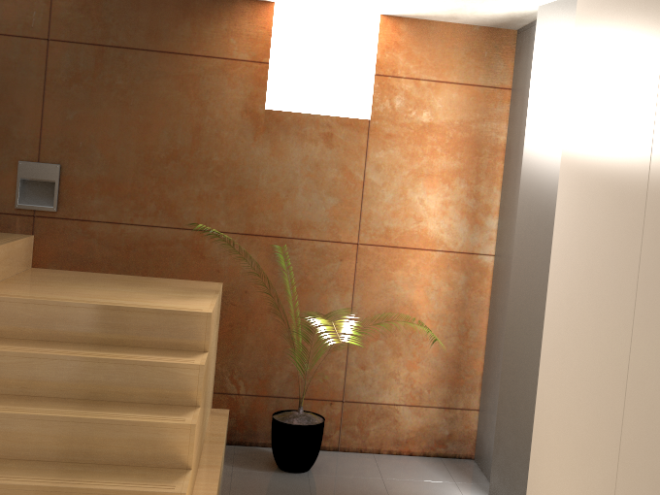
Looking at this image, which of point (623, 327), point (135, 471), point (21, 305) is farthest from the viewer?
point (21, 305)

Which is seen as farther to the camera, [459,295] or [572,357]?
[459,295]

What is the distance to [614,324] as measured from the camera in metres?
2.74

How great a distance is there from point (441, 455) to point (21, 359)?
2.54 m

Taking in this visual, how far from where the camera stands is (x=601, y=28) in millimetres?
3031

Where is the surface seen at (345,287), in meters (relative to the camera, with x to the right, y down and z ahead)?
(0.09, 0.23, 4.96)

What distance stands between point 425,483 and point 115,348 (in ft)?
6.09

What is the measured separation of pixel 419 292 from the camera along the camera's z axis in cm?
500

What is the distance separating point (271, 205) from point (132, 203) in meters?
0.77

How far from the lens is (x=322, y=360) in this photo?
4.69m

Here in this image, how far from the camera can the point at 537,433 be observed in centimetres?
340

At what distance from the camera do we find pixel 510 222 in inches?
187

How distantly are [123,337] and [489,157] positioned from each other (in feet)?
7.61

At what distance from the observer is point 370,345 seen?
5002 millimetres

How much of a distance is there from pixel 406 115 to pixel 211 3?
4.14 feet

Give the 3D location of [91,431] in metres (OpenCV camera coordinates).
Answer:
(-0.93, 0.71, 3.42)

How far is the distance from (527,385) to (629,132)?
1594mm

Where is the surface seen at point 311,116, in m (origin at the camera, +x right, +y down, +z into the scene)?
(-0.11, -0.74, 4.85)

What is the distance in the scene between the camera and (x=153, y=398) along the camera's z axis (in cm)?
368

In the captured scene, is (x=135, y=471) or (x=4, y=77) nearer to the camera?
(x=135, y=471)

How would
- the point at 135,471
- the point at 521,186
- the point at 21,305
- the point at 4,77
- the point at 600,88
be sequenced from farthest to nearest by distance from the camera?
1. the point at 4,77
2. the point at 521,186
3. the point at 21,305
4. the point at 135,471
5. the point at 600,88

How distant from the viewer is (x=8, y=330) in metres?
3.85

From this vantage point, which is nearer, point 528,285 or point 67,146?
point 528,285
